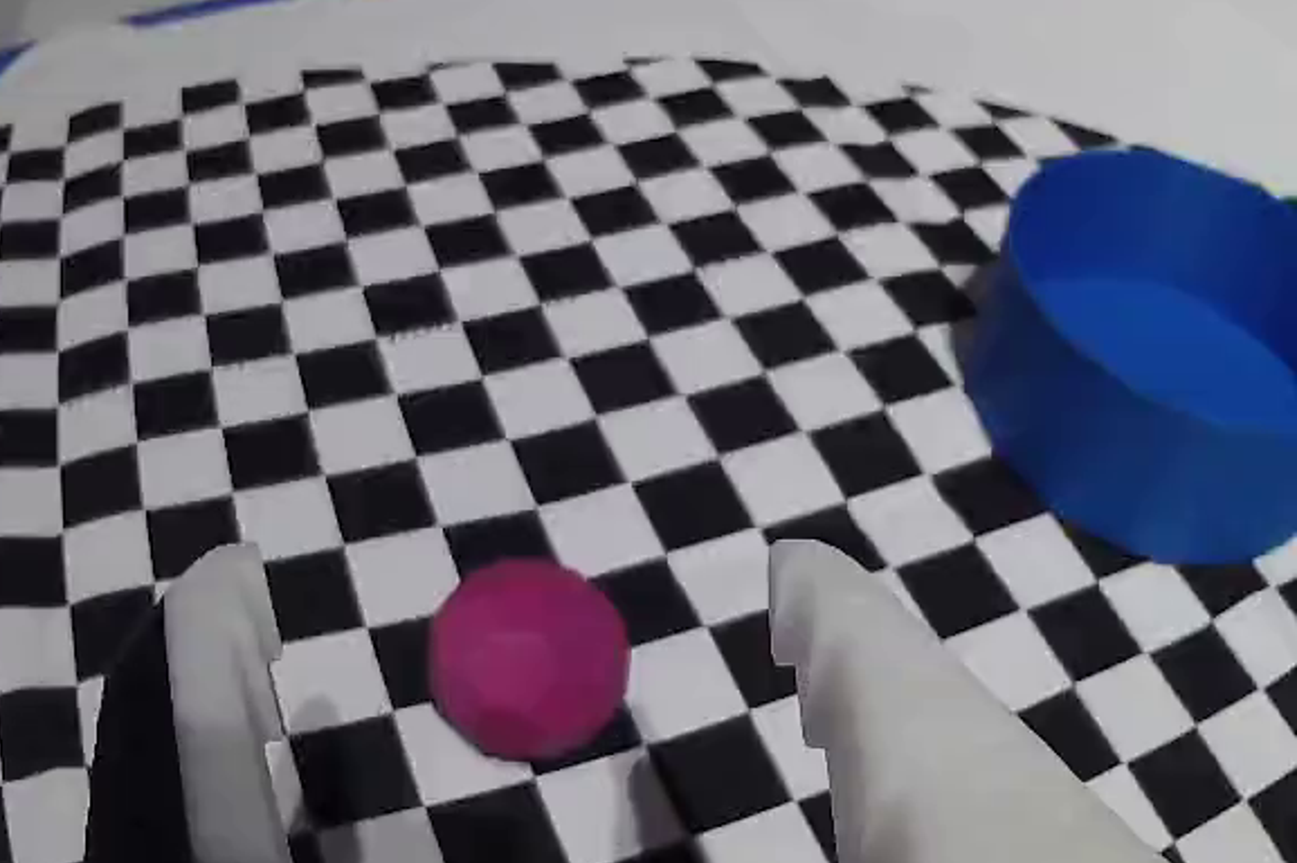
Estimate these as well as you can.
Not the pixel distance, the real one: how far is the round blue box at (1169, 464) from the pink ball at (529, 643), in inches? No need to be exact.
Roughly 5 inches.
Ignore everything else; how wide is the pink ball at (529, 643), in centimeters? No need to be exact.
Around 3 centimeters, I'd say.
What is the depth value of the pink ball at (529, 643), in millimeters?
Roughly 192 millimeters.
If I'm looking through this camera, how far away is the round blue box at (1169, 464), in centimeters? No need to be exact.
It's 23 centimeters away.
